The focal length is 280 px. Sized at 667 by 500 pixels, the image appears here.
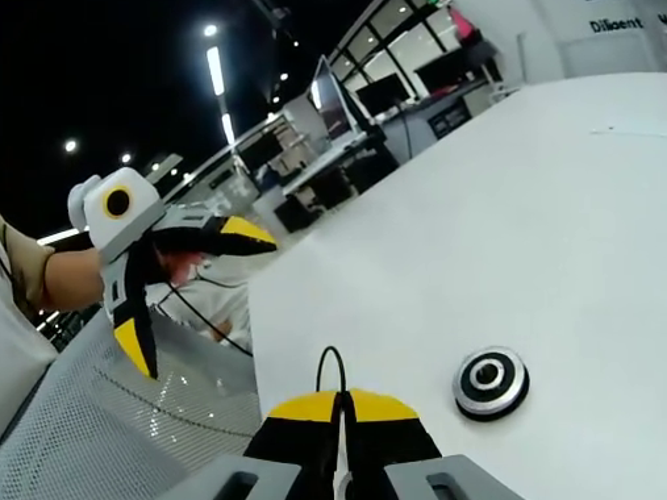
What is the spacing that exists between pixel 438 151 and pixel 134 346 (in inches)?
25.23

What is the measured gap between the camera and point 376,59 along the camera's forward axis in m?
3.471

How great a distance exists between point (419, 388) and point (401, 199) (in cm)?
35.0

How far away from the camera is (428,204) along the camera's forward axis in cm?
38.2

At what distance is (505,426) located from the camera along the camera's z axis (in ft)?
0.344

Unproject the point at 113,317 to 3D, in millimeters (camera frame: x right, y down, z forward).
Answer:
(-161, 49, 153)

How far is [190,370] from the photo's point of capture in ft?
0.899

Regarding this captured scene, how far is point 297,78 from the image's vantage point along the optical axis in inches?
160.26

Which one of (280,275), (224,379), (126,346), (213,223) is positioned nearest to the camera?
(126,346)

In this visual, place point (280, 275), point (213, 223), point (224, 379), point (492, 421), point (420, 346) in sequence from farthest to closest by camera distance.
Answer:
point (280, 275) → point (224, 379) → point (213, 223) → point (420, 346) → point (492, 421)

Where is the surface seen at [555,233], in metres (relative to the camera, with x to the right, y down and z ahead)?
(0.194, -0.015, 0.187)

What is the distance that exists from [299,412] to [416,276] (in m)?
0.210

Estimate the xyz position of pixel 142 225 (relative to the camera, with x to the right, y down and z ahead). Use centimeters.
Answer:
(-17.4, -2.2, 21.0)

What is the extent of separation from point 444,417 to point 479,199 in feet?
0.883

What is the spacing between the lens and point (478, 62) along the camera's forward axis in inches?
64.79

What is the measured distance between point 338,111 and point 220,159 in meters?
4.346

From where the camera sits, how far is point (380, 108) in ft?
7.549

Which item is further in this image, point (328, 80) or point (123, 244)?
point (328, 80)

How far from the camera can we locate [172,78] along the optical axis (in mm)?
2295

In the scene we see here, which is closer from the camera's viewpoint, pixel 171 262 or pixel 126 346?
pixel 126 346

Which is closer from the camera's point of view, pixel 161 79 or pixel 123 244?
pixel 123 244

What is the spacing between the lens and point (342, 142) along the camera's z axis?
774 mm

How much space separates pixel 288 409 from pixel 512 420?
119mm
